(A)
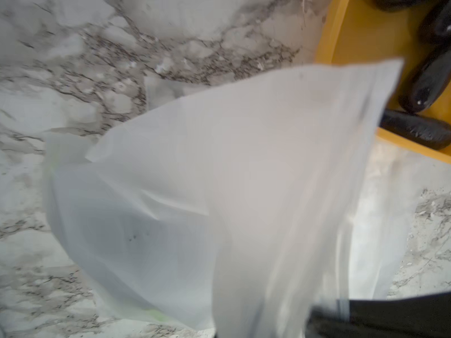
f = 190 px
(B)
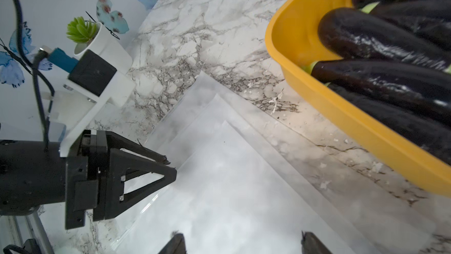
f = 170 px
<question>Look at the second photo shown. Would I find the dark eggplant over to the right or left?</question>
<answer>Right.</answer>
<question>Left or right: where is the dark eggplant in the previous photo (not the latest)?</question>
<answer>Right.</answer>
